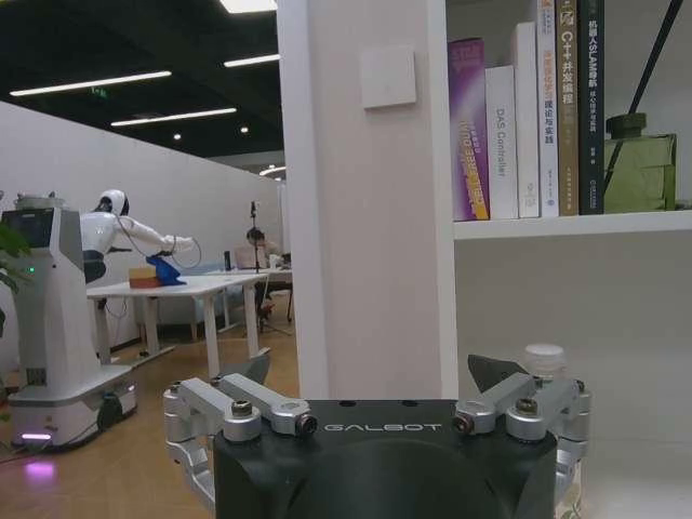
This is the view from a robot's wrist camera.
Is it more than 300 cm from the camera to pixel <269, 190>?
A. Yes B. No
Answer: A.
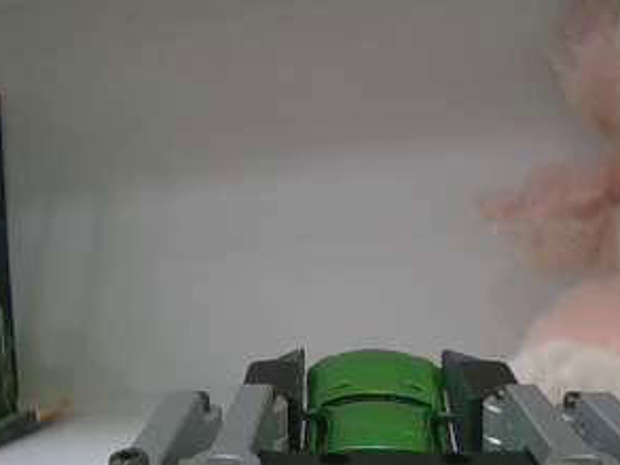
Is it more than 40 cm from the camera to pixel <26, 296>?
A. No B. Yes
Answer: B.
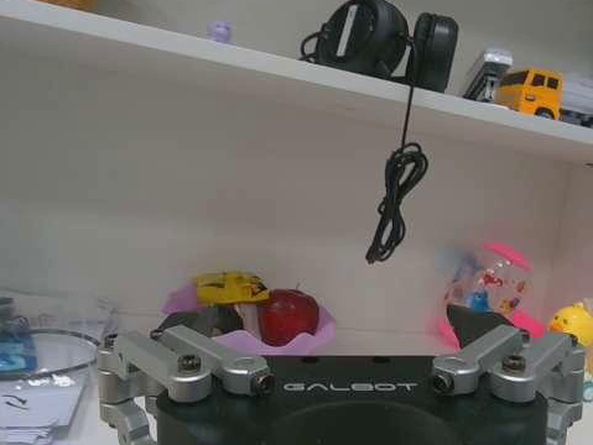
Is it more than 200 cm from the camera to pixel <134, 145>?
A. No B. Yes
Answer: A.
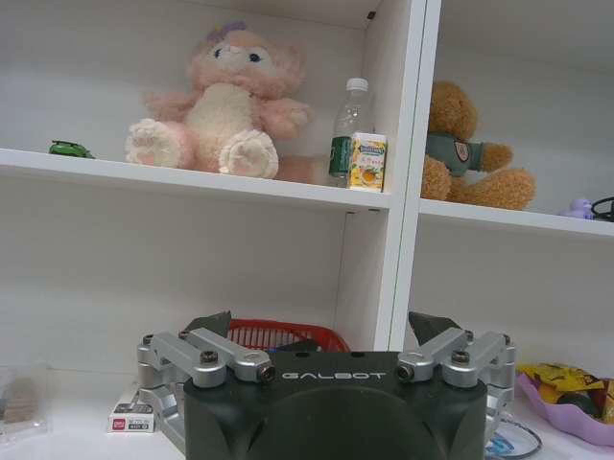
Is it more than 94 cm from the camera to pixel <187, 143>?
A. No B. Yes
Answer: A.
